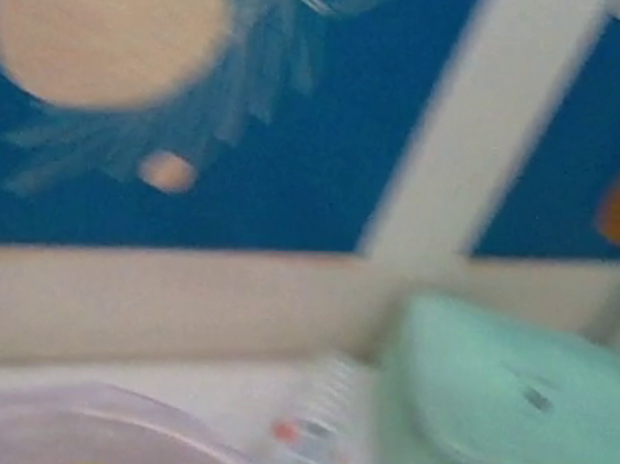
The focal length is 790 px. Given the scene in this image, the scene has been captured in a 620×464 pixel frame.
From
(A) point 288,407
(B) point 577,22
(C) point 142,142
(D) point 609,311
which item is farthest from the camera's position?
(D) point 609,311

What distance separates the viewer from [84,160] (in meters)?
0.62

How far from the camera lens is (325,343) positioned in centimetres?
88.9

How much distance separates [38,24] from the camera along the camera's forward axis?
0.53m

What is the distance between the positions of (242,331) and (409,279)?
0.623 feet

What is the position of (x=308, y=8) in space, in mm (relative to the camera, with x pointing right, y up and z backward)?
(-2, 172, -606)

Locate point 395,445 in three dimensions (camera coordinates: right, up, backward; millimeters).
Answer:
(78, -199, -751)

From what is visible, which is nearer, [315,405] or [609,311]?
[315,405]

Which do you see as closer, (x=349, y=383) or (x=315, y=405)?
(x=315, y=405)

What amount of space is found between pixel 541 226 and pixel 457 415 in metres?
0.26

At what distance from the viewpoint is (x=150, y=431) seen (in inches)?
13.74

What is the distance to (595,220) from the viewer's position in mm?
913

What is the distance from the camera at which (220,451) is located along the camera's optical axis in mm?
350

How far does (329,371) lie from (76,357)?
0.842 feet

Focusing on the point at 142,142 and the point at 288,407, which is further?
the point at 288,407

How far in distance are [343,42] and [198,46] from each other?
4.79 inches

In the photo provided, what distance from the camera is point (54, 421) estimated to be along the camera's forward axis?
34.0 centimetres

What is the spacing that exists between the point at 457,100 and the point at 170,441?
47.0 centimetres

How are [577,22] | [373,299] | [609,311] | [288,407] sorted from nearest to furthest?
[577,22] < [288,407] < [373,299] < [609,311]

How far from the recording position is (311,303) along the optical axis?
83.8 centimetres

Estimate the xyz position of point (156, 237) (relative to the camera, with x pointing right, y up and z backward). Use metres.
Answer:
(-0.139, -0.005, -0.700)

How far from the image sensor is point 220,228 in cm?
72.1

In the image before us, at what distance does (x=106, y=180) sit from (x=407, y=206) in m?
0.30
